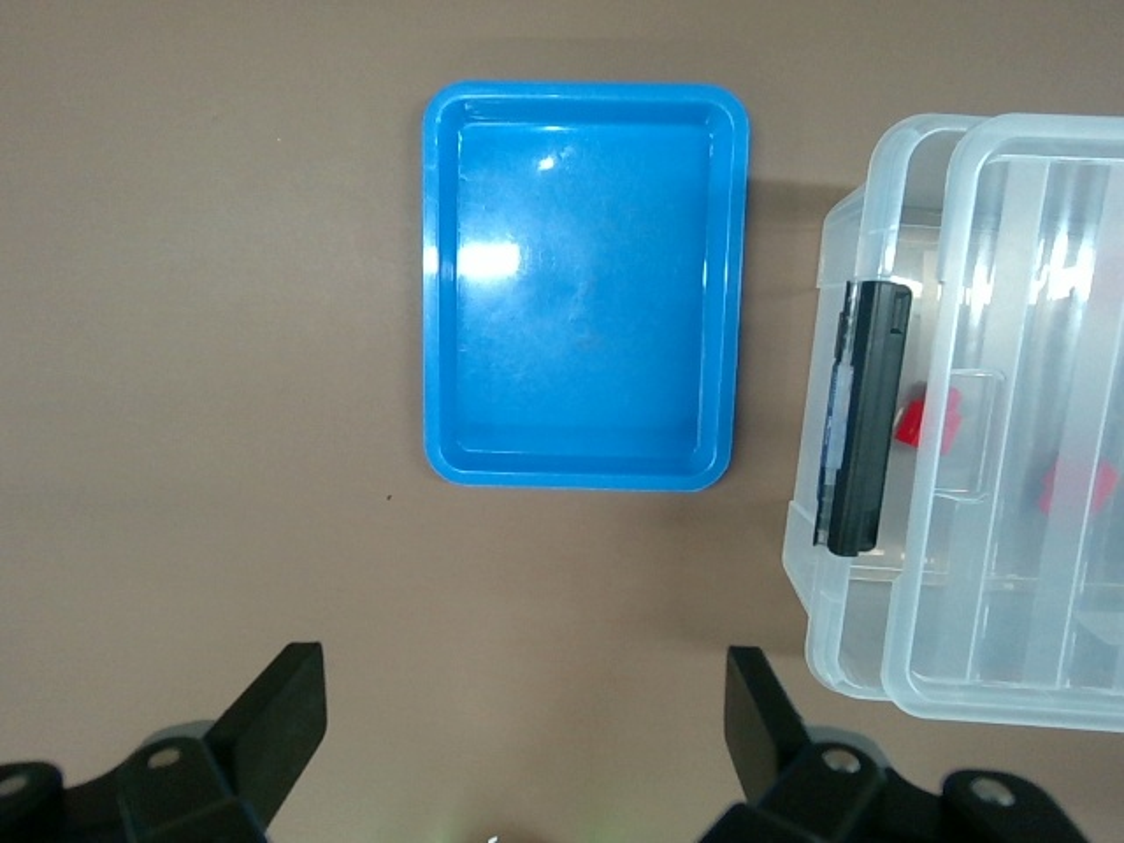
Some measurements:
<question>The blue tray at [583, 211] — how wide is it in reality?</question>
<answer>26.7 centimetres</answer>
